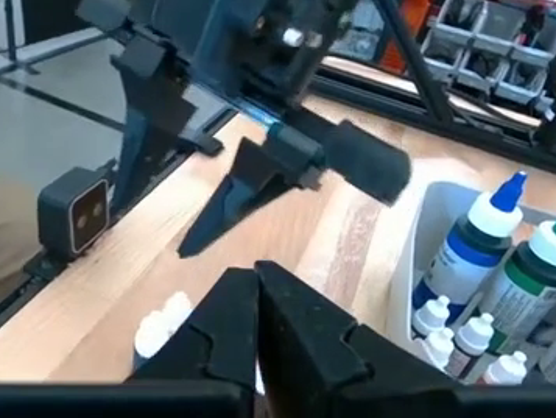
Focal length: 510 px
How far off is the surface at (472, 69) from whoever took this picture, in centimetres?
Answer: 212.7 cm from the camera.
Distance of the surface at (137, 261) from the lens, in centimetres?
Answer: It's 35.2 cm away.
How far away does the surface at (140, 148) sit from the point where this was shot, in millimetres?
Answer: The surface at (140, 148) sits about 252 mm away.
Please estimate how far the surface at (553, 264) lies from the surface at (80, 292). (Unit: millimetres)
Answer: 286 mm
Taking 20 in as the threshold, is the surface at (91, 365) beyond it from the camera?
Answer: no
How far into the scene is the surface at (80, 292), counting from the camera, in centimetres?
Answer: Estimated at 31.4 cm.
